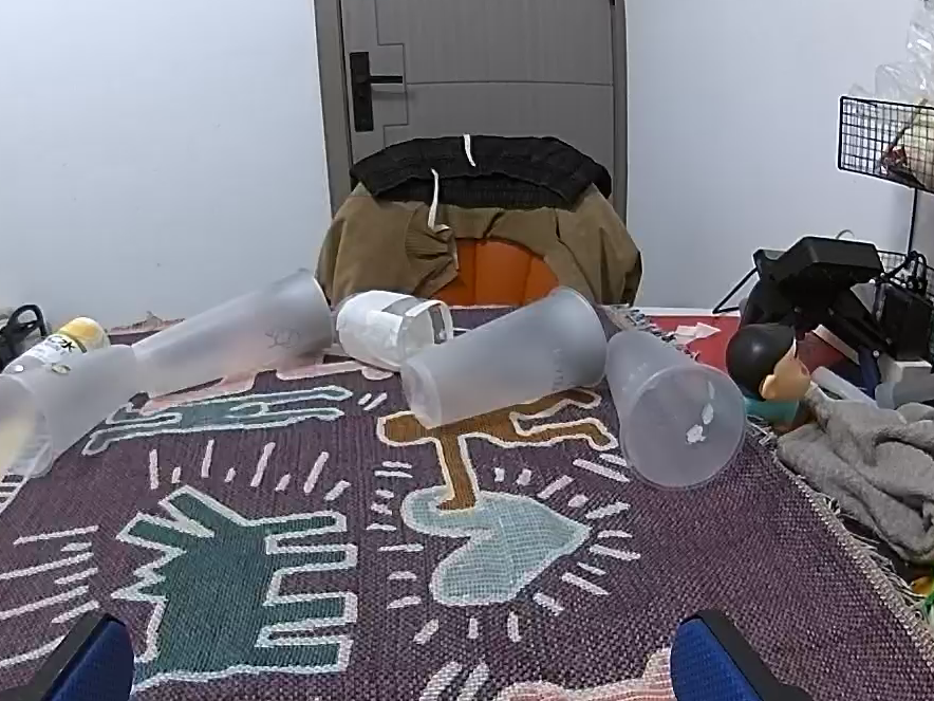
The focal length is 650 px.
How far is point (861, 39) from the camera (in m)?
0.65
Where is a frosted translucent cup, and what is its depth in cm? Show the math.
Pixel: (281, 323)
Edge pixels: (141, 381), (328, 304)
Size in the image = sqrt((328 - 141)^2 + (381 - 304)^2) = 202 px
Actual size: about 19.1 cm
Distance = focal length * actual size / size in the image = 650 * 19.1 / 202 = 61.5 cm
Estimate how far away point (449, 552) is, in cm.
37.2
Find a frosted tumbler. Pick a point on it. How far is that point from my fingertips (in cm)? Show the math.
Where the fingertips would meet: at (405, 611), depth: about 12.9 cm
Frosted tumbler: at (545, 347), depth: about 49.2 cm
Ahead = object depth - fingertip depth = 49.2 - 12.9 = 36.3 cm
Right of the fingertips: about 11.1 cm
Down from the fingertips: about -10.2 cm
Straight-line distance = sqrt(ahead^2 + right^2 + down^2) = sqrt(36.3^2 + 11.1^2 + (-10.2)^2) = 39.3 cm
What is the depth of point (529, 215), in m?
1.15
